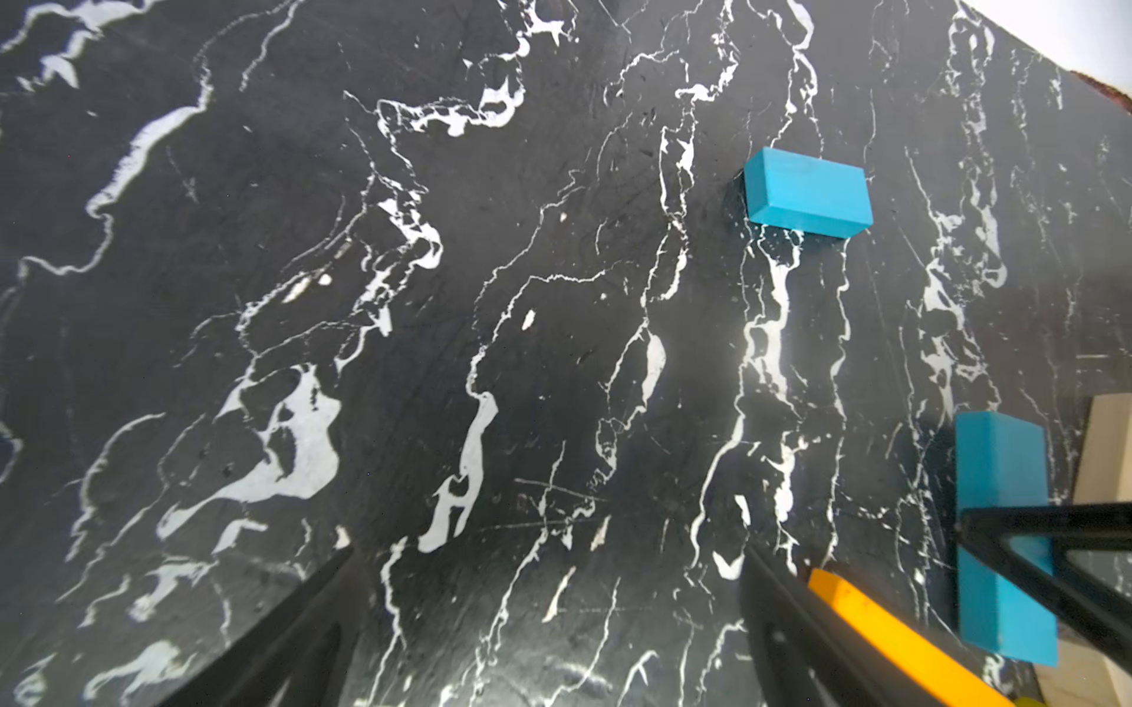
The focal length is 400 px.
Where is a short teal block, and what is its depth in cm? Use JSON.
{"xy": [808, 195], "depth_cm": 18.7}
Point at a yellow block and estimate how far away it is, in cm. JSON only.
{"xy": [929, 666], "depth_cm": 14.3}
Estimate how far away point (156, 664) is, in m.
0.109
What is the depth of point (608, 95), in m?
0.192
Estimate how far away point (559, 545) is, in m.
0.139
